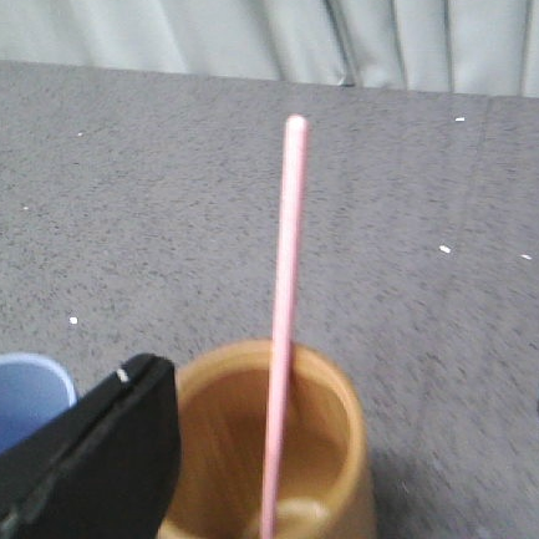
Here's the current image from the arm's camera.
Test item: indicate whether the cup at (238, 365) is located left or right of the gripper. Tell me briefly.
left

How much more forward travel do the fingers need to be level with the cup at (238, 365) in centimeters? Tell me briefly.
Around 11.4 cm to go.

